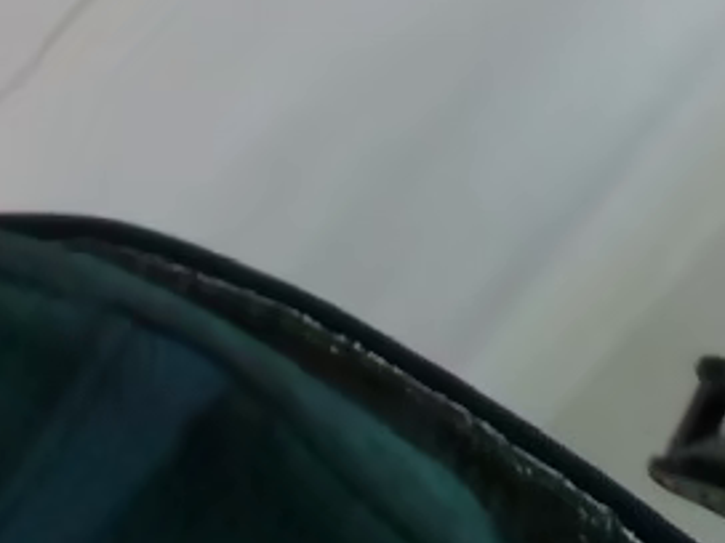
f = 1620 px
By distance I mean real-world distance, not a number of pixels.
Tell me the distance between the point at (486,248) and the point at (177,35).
0.451m
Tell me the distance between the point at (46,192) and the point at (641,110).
0.544m
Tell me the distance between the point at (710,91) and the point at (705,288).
0.362m
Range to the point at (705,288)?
1.513m
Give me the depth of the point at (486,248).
1.086m
